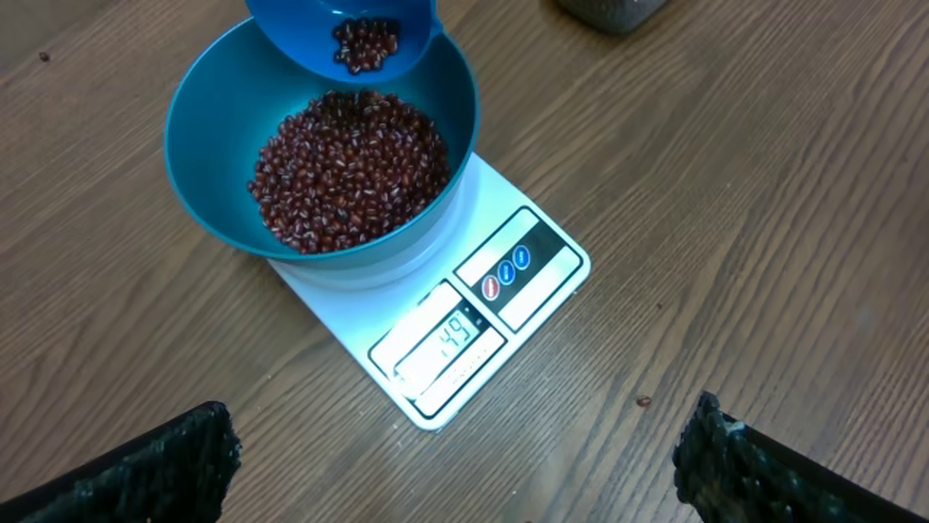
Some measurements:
**What's the straight-line gap from fingertip to the scale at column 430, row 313, in cm? Return JSON.**
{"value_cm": 19.9}

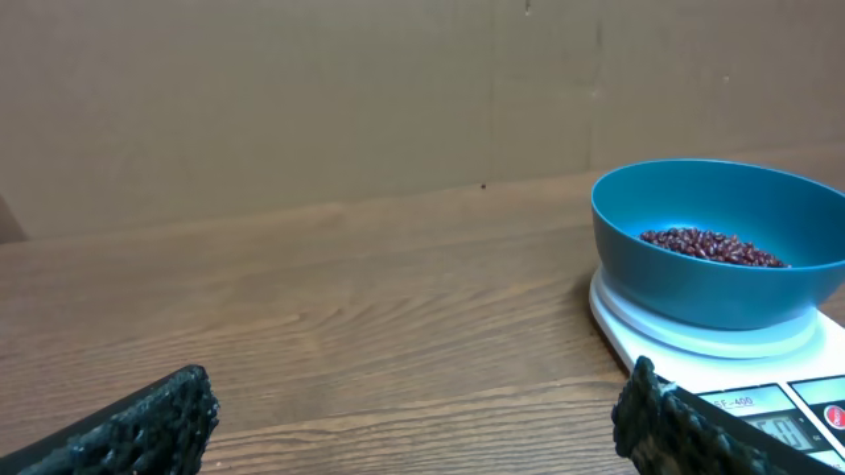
**What's the straight-line gap from fingertip to the bowl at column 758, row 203, in cm? Return JSON.**
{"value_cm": 37.2}

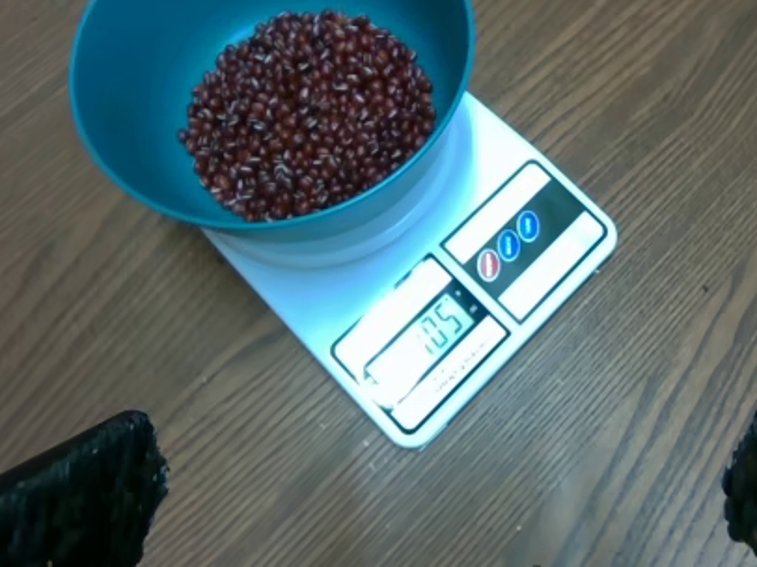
**What's the straight-line gap from fingertip to the white scale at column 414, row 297, in cm? Return JSON.**
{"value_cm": 19.9}

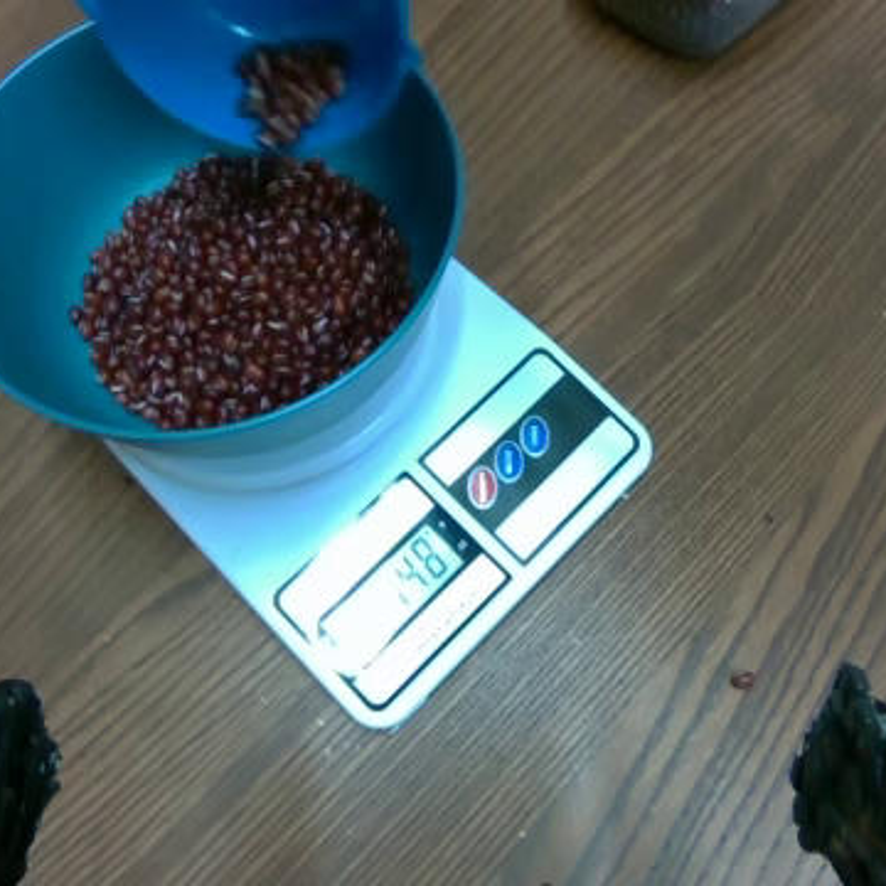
**What's the straight-line gap from fingertip to the scale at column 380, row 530, in cm? Return JSON.**
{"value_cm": 19.9}

